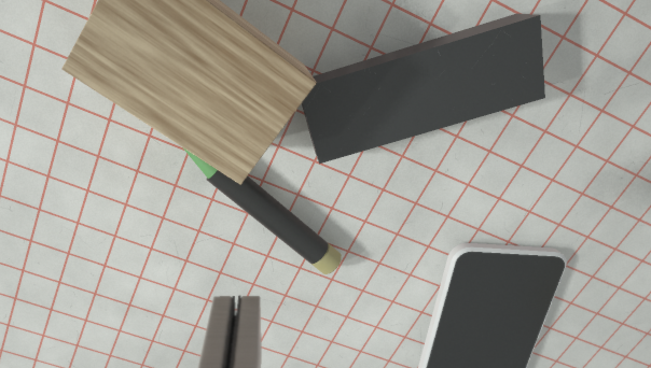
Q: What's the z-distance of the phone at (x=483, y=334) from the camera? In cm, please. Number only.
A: 29.7
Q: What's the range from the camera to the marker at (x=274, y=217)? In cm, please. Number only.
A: 24.1
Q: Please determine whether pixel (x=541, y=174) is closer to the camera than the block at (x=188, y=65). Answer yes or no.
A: no
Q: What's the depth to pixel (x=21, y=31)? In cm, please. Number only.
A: 20.5
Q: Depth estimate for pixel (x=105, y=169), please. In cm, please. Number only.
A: 23.4
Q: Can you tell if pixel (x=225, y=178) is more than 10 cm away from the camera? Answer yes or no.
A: yes
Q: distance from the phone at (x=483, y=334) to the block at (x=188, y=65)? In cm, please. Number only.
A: 24.0
